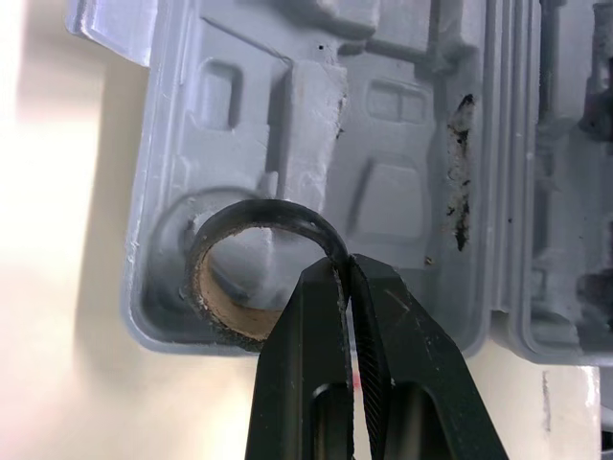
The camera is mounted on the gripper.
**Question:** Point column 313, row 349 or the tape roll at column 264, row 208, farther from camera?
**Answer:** the tape roll at column 264, row 208

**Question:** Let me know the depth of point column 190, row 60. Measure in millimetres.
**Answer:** 118 mm

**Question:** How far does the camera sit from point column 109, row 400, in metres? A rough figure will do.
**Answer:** 0.11 m

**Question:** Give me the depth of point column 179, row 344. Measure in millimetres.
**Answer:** 100 mm

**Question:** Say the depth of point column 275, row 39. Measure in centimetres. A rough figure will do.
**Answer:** 13 cm

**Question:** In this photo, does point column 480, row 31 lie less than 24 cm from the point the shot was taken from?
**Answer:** yes

